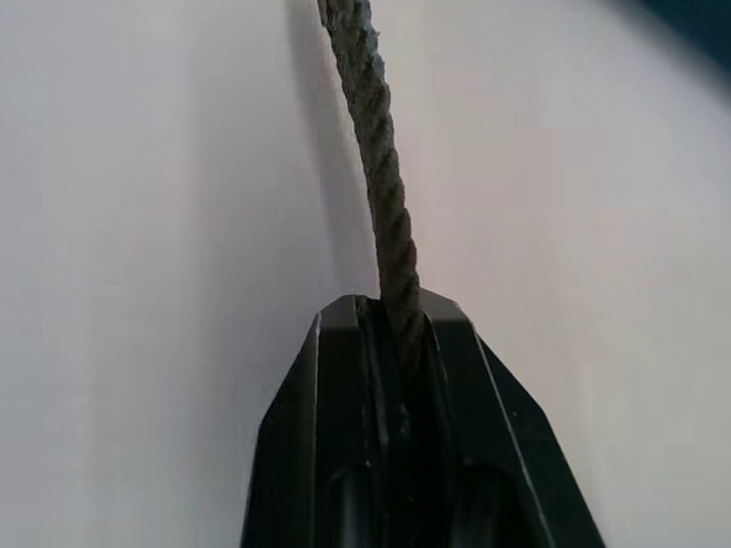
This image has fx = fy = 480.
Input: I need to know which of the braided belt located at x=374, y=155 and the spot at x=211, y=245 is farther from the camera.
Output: the spot at x=211, y=245
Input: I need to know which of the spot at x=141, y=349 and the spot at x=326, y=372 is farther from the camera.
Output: the spot at x=141, y=349
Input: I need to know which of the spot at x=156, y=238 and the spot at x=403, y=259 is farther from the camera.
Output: the spot at x=156, y=238
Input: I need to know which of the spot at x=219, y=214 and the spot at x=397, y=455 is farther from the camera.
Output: the spot at x=219, y=214
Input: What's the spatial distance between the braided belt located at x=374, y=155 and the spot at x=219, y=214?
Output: approximately 5.3 cm
